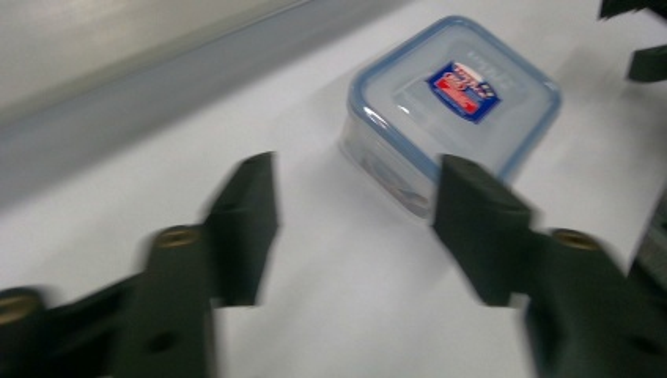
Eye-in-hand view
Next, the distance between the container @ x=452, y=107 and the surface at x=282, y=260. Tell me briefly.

roughly 11.9 cm

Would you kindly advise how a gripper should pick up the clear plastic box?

Grip it gently by two opposite sides, keeping it level and taking care not to squeeze the plastic too hard.

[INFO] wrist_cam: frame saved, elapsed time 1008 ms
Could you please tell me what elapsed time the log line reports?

1008 ms

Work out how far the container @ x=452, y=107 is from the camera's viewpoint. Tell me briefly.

About 18.0 cm.

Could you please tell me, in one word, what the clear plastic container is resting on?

Table

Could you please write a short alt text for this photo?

Dark gripper fingers reach toward a clear lidded plastic box on a white surface.

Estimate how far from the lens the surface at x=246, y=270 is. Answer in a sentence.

The surface at x=246, y=270 sits about 8.2 cm away.

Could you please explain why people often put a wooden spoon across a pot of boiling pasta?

It can help stop the foam from boiling over by popping the bubbles that touch it.

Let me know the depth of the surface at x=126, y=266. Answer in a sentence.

It's 15.6 cm away.

